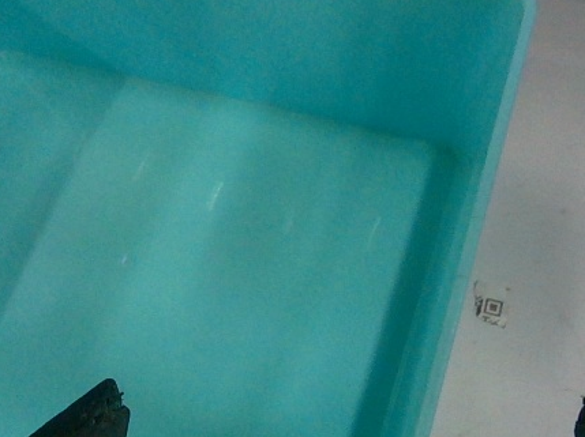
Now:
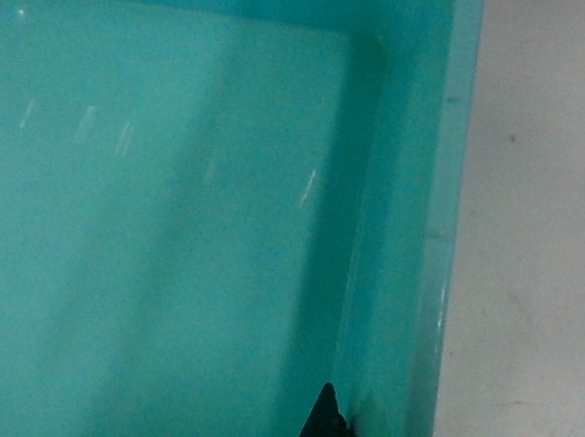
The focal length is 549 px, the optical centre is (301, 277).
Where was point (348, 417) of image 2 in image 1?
on the gripper
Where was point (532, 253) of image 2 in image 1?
[577, 290]
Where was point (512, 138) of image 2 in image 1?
[563, 211]
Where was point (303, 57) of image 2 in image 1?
[416, 156]
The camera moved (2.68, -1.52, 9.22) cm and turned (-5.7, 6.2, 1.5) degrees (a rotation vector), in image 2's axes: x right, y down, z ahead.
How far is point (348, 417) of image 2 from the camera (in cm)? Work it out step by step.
In image 1: it moves with the camera, so can't triangulate
Depth by eye ≈ 8.8 cm
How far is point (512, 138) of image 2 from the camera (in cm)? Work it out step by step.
In image 1: (563, 211)
Lens distortion: small
Corrected for the turn = (563, 211) rotated by (5.7, -6.2, -1.5) degrees = (495, 153)
Parallax in x = 495 - 512 = -17 px
Pixels from centre = 495 - 301 = 194 px
Depth = (focal length * move right - pixels from centre * move ahead) / parallax = (549 * 2.68 - 194 * 9.22) / (-17) = (1471.32 - 1788.68) / (-17) = -317.36 / (-17) = 18.7 cm
